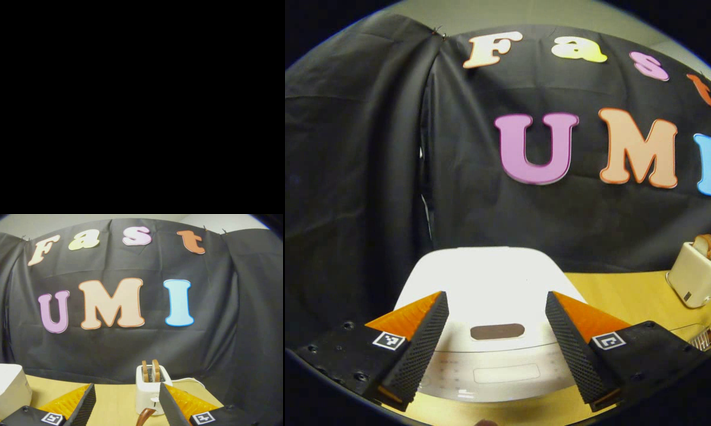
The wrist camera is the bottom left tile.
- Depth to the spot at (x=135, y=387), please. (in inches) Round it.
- 23 inches
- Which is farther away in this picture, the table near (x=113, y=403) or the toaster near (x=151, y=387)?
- the table
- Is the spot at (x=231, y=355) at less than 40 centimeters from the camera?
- no
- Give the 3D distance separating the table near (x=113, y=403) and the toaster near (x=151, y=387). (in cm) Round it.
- 24 centimeters
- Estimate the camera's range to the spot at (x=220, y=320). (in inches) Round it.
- 29 inches
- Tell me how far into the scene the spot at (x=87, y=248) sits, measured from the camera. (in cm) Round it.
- 72 centimeters
